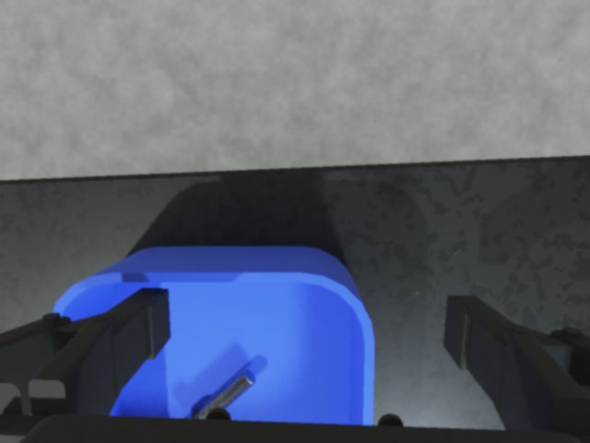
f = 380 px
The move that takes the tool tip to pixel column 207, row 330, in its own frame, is 4.7 cm to the left, 2.1 cm down and 3.0 cm forward.
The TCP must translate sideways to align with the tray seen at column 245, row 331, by 2.9 cm to the left.
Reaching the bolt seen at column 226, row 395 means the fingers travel 3.7 cm to the left, 4.8 cm down and 2.0 cm forward.
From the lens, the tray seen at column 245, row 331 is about 18.0 cm away.
